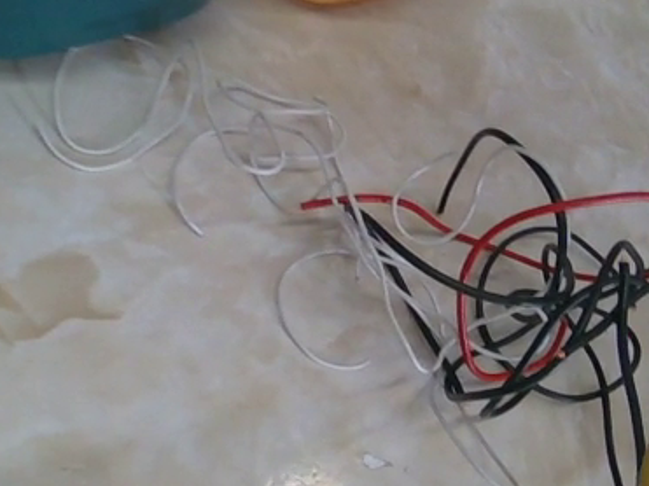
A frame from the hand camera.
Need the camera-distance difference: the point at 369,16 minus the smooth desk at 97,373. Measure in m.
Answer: about 0.153 m
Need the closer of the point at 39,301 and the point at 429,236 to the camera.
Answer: the point at 39,301
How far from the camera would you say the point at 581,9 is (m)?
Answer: about 0.505 m
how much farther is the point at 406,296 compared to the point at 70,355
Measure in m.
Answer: about 0.074 m
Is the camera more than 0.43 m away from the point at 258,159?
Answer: nope
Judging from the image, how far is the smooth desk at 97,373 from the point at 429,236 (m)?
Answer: about 0.164 m
